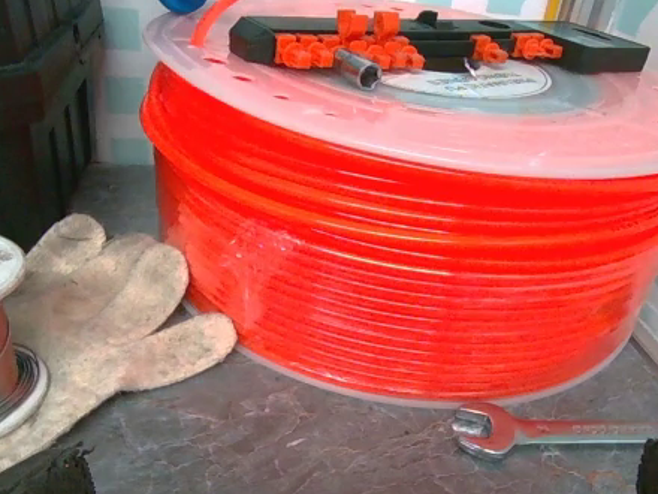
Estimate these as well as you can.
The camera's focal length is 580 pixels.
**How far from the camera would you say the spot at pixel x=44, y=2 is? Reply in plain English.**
I'd say 29.8 centimetres.

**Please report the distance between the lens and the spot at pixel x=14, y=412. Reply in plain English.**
It's 22.6 centimetres away.

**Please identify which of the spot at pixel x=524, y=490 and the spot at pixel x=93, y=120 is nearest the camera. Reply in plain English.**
Going with the spot at pixel x=524, y=490.

